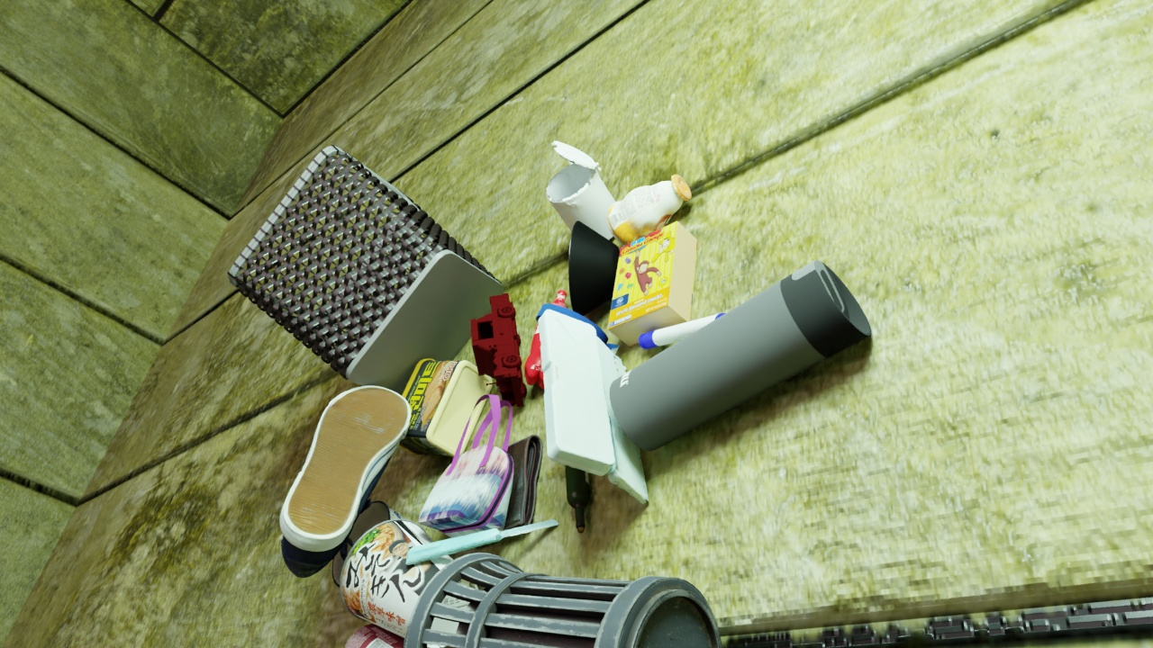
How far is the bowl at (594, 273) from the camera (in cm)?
103.9
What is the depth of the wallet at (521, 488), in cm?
97.8
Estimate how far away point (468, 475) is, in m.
0.937
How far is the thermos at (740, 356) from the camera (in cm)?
78.6
